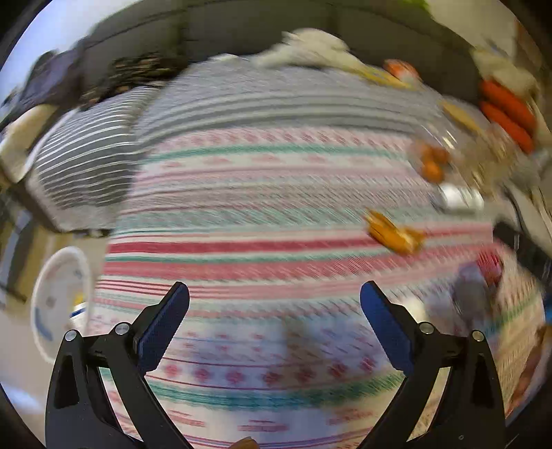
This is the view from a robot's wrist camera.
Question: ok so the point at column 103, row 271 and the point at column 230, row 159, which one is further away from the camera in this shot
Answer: point at column 230, row 159

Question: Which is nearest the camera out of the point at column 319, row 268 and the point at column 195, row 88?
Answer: point at column 319, row 268

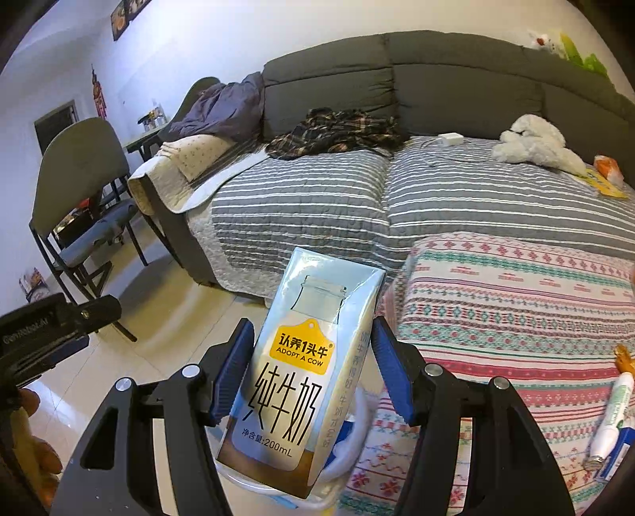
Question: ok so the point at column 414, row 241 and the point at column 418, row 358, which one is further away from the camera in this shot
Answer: point at column 414, row 241

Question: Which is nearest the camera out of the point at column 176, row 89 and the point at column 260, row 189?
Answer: point at column 260, row 189

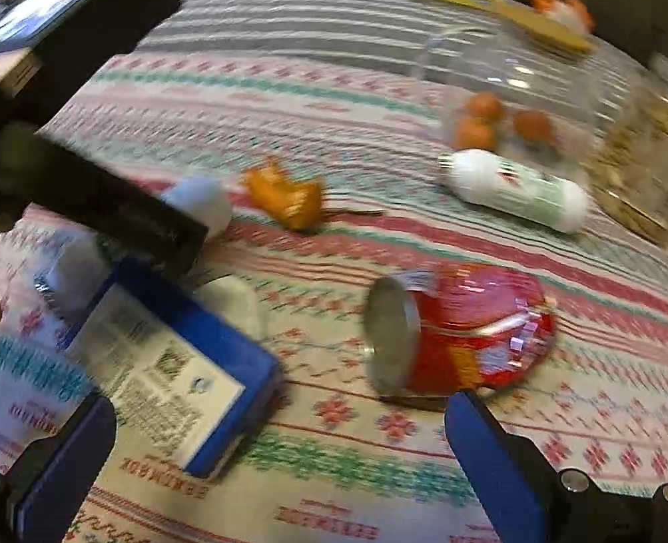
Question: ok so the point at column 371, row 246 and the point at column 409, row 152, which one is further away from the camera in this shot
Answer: point at column 409, row 152

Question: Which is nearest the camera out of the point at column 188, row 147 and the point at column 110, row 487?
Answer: point at column 110, row 487

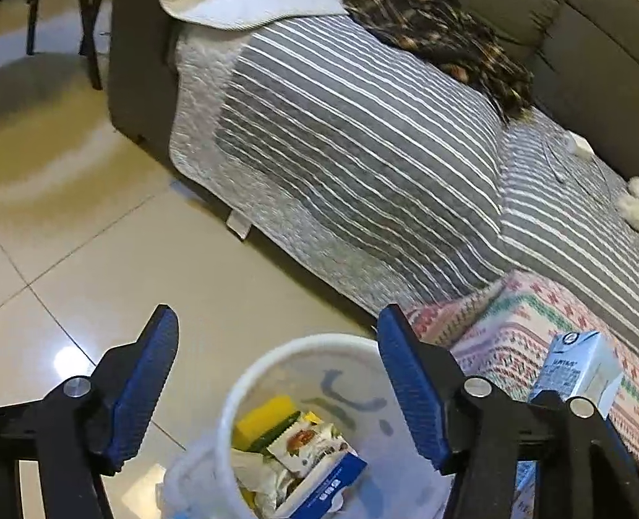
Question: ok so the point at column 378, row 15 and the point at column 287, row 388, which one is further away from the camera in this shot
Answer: point at column 378, row 15

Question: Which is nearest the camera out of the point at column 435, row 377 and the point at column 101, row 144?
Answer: point at column 435, row 377

